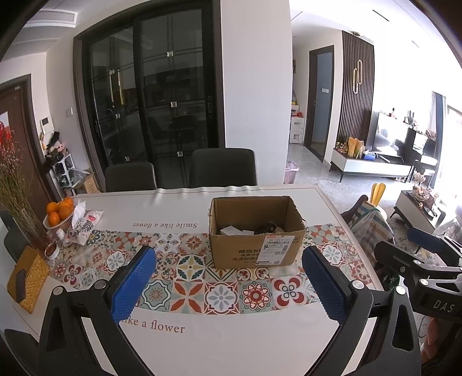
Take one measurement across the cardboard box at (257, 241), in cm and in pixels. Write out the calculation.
Actual span ≈ 20.2 cm
Opposite edges: (256, 196), (258, 267)
Span in pixels = √((258 - 256)² + (267 - 196)²) = 71 px
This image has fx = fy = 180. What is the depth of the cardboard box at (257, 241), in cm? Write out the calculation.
Distance from the camera = focal length × actual span / span in pixels = 180 × 20.2 / 71 = 51.2 cm
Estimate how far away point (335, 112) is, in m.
2.123
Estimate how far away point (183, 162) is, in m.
1.757
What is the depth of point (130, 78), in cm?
122.5
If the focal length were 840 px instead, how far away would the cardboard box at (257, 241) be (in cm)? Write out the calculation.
Distance from the camera = focal length × actual span / span in pixels = 840 × 20.2 / 71 = 239.0 cm
